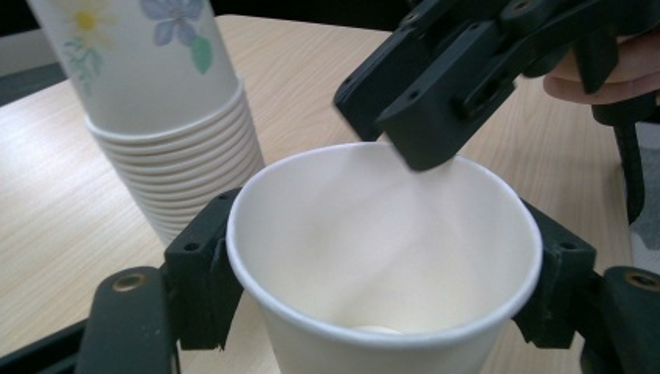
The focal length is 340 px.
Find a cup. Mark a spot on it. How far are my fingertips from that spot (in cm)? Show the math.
Where the fingertips would meet: at (359, 209), depth ≈ 11.4 cm
Cup: at (374, 234), depth ≈ 10.4 cm
Ahead = object depth - fingertip depth = 10.4 - 11.4 = -1.0 cm
Right of the fingertips ≈ 0.4 cm
Down from the fingertips ≈ 0.7 cm
Total distance = sqrt(ahead^2 + right^2 + down^2) = sqrt((-1.0)^2 + 0.4^2 + 0.7^2) = 1.3 cm
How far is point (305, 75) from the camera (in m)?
0.404
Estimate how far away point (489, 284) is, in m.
0.079
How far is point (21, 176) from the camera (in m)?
0.287
